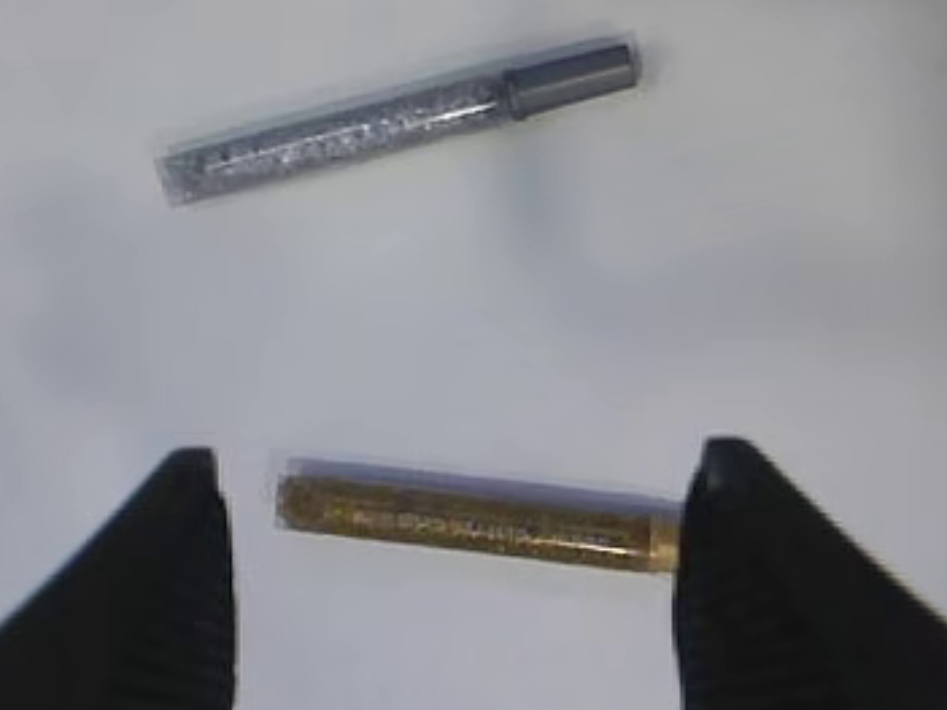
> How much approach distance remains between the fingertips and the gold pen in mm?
177 mm
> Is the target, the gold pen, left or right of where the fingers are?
right
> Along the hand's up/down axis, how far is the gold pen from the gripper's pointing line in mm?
down: 142 mm
